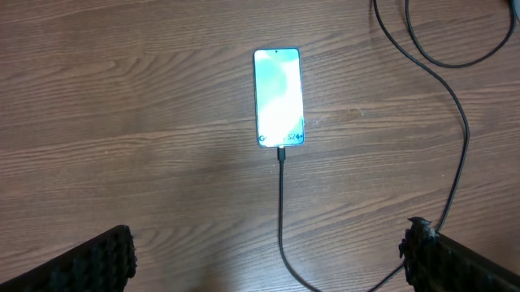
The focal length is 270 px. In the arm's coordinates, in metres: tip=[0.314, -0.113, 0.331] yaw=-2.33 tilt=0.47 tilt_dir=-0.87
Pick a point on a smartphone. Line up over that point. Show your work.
Smartphone: at (280, 124)
Where the gripper would land: (248, 169)
Gap right in the picture ≈ 0.051 m
Gap up in the picture ≈ 0.074 m
Picture right, in the arm's axes = (cos(yaw), sin(yaw)) = (cos(-2.33), sin(-2.33)) = (-0.688, -0.725)
Picture up, in the arm's axes = (-sin(yaw), cos(yaw)) = (0.725, -0.688)
Move = gap right · picture right + gap up · picture up = 0.051 · (-0.688, -0.725) + 0.074 · (0.725, -0.688) = (0.019, -0.088) m
Target = tip + move = (0.314, -0.113) + (0.019, -0.088) = (0.333, -0.201) m
Distance to move = √(0.019² + (-0.088)²) = 0.090 m
Lined up already (within 0.02 m)? 0.090 ≥ 0.02, so no
